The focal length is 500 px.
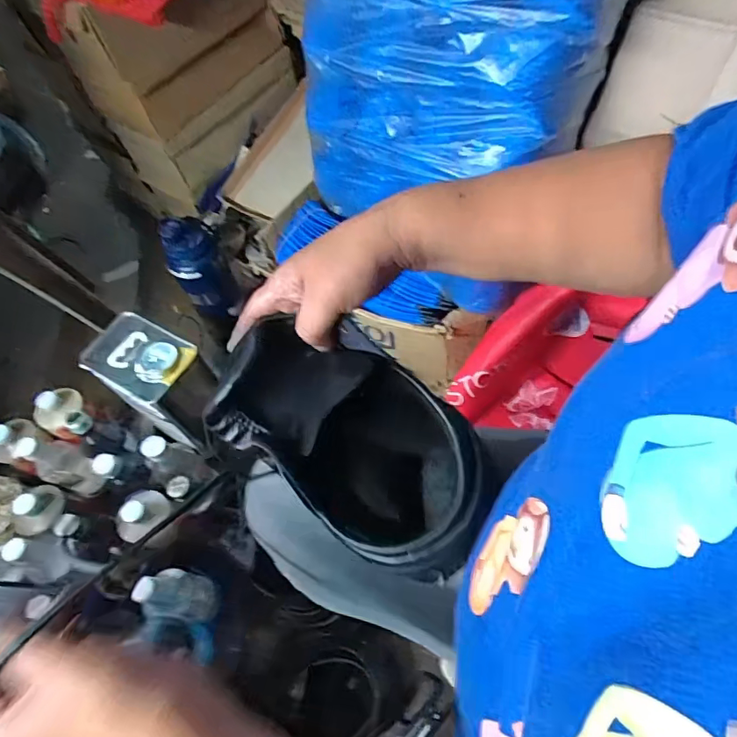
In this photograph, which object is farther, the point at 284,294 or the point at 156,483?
the point at 156,483

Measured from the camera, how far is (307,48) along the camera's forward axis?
63.7 centimetres

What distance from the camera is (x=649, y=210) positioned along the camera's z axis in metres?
0.301

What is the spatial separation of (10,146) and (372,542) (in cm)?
137.8

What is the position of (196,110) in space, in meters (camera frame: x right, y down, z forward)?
(-0.298, -0.448, 0.870)

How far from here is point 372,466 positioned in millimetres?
358

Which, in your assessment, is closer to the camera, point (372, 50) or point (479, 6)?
point (479, 6)

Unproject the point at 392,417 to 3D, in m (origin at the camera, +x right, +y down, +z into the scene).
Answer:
(0.018, 0.035, 0.363)

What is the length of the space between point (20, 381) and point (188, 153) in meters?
0.589

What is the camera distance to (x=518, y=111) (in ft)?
1.711

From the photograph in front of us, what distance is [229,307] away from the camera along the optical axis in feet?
3.053

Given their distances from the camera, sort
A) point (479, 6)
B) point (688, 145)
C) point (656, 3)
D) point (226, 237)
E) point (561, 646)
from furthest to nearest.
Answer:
point (226, 237)
point (656, 3)
point (479, 6)
point (688, 145)
point (561, 646)

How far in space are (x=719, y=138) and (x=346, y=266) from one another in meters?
0.209

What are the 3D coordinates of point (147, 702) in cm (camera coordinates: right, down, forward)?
(-10.7, 16.2, 24.2)

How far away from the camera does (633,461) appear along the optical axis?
18.8 cm

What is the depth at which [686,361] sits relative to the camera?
18.5 centimetres

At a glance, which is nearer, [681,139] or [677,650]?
[677,650]

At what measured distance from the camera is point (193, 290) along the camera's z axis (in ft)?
2.824

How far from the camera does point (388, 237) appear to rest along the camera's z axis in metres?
0.313

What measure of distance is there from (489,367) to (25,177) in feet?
4.054

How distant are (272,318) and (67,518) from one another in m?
0.504

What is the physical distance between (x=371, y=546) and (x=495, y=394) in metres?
0.454

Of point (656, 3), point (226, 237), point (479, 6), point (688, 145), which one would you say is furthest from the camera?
point (226, 237)
